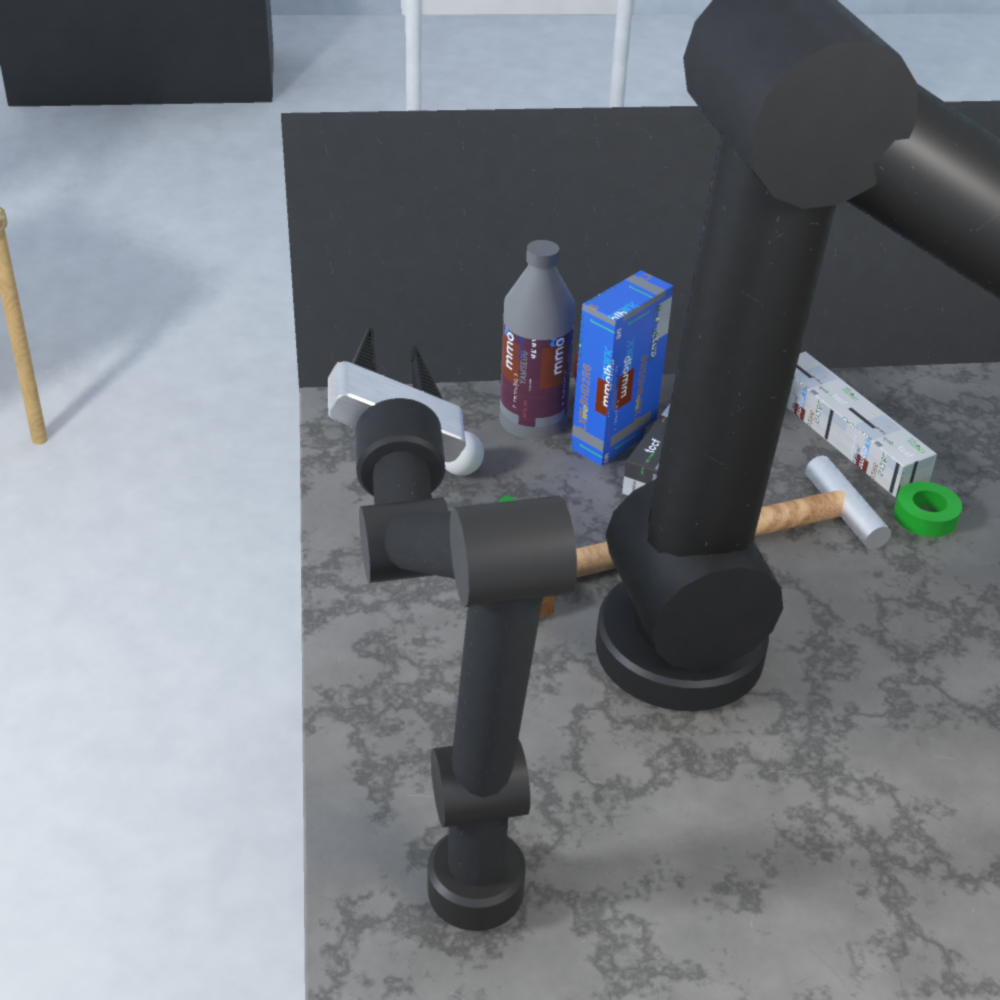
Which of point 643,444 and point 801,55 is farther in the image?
point 643,444

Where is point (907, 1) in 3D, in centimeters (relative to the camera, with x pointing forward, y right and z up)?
(441.1, 122.3, 149.7)

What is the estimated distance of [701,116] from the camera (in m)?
1.69

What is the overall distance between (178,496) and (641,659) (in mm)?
1554

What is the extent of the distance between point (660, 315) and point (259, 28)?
2.63 metres

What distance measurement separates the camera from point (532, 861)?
1.07 meters

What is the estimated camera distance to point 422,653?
1224 mm

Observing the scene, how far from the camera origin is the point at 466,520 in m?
0.74

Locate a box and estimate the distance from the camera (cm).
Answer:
(858,427), 142.5 cm

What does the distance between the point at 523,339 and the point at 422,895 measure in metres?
0.56

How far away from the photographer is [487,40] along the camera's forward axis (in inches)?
164.31

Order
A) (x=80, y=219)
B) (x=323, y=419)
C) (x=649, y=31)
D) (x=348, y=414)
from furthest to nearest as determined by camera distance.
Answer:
(x=649, y=31)
(x=80, y=219)
(x=323, y=419)
(x=348, y=414)

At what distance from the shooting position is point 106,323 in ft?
9.80

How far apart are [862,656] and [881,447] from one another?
251mm

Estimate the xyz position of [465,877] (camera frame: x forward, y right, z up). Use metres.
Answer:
(1.002, -0.024, -0.258)

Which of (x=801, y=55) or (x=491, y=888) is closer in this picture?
(x=801, y=55)

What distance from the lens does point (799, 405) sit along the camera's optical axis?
1492 millimetres

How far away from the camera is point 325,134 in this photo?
1.65 m
